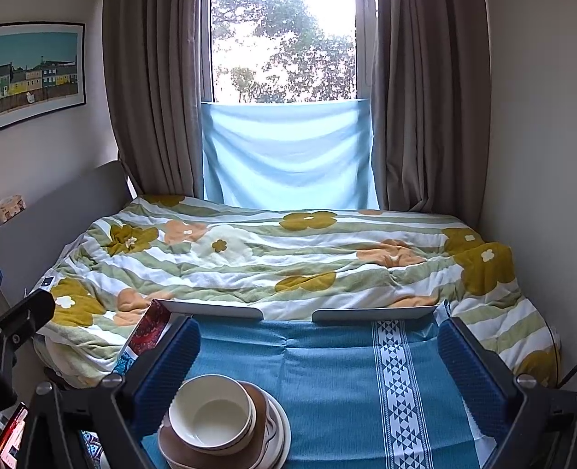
Check whether the distance from the camera to the spot at pixel (150,102) exceeds 300 centimeters. Yes or no?
No
What's the camera depth reading for the spot at pixel (110,388)? (Unit: centimeters)
6.9 centimeters
distance from camera to the spot at pixel (384,92)? (Unit: centimeters)
123.4 centimeters
Depth reading at the spot at pixel (448,405)? (Unit: centimeters)
35.6 centimeters
From the camera's point of view, which is nearer: the spot at pixel (134,345) or the spot at pixel (297,406)?
The spot at pixel (297,406)
What's the depth of the spot at pixel (358,353) in this frame? (Unit: centimeters)
49.2 centimeters
What's the 3D distance the spot at pixel (297,406) to the spot at pixel (358,353)? (Unit: centimeters)
15.9 centimeters
